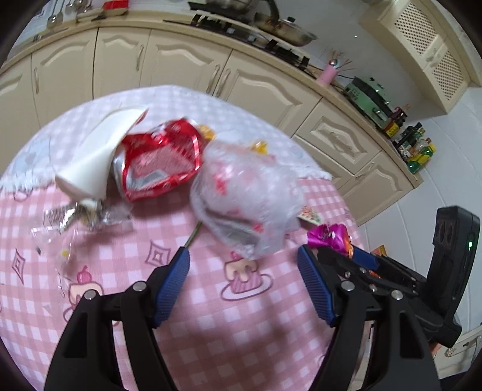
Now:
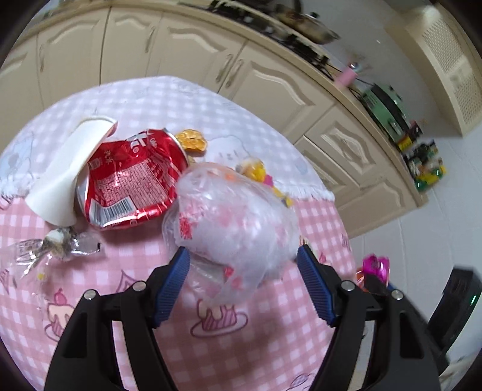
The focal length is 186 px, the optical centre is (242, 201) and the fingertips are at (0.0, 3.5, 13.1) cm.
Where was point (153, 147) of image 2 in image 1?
[175, 132]
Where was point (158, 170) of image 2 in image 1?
[182, 149]
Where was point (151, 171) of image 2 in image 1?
[175, 150]
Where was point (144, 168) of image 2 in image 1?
[168, 149]
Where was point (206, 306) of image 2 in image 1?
[234, 267]
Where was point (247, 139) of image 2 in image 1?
[247, 132]
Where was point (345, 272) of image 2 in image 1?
[353, 238]
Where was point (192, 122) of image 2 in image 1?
[198, 120]
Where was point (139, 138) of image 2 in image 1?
[159, 128]
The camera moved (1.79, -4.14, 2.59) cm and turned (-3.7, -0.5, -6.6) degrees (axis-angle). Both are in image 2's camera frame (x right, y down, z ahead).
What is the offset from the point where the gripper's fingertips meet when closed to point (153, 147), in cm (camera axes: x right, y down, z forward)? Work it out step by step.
Match in image 1: (175, 132)
Lens distortion: too large to triangulate
Estimated depth ≈ 13.6 cm
Right of the camera ≈ -7.4 cm
Down from the camera ≈ -4.5 cm
From the fingertips = (right, down, depth) - fingertips = (-7.4, -4.5, 13.6) - (0.0, 3.5, 13.1) = (-7.4, -8.0, 0.5) cm
Between the fingers? no
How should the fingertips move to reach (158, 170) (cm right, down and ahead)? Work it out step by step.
Match in image 1: (182, 149)
Lens distortion: small
With the camera's turn undone = (182, 149) rotated by (3.7, 0.5, 6.6) degrees = (190, 129)
Shift in y = 129 - 170 = -41 px
Pixels from centre = 129 - 201 = -72 px
Depth = (focal length × move down - pixels from centre × move ahead) / shift = (186 × (-4.14) - (-72) × 2.59) / (-41) = (-770.04 - (-186.48)) / (-41) = -583.56 / (-41) = 14.2 cm
Right of the camera ≈ -7.0 cm
Down from the camera ≈ -2.6 cm
From the fingertips = (right, down, depth) - fingertips = (-7.0, -2.6, 14.2) - (0.0, 3.5, 13.1) = (-7.0, -6.1, 1.1) cm
Between the fingers? no
